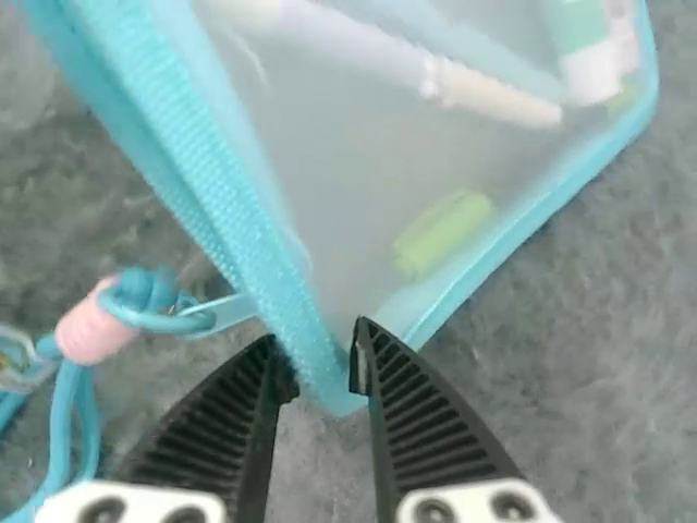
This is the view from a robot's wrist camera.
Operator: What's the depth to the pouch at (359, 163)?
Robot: Roughly 171 millimeters.
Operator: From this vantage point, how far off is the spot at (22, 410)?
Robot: Roughly 167 millimeters from the viewpoint.
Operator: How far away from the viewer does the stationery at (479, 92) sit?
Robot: Approximately 186 millimeters.
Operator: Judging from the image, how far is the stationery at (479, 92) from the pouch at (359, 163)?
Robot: Roughly 56 millimeters.
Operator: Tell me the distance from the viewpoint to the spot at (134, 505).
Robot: 66 millimeters or so.
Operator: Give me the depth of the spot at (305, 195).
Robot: Around 163 millimeters.
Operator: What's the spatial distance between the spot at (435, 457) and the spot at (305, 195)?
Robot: Best guess: 104 millimeters.
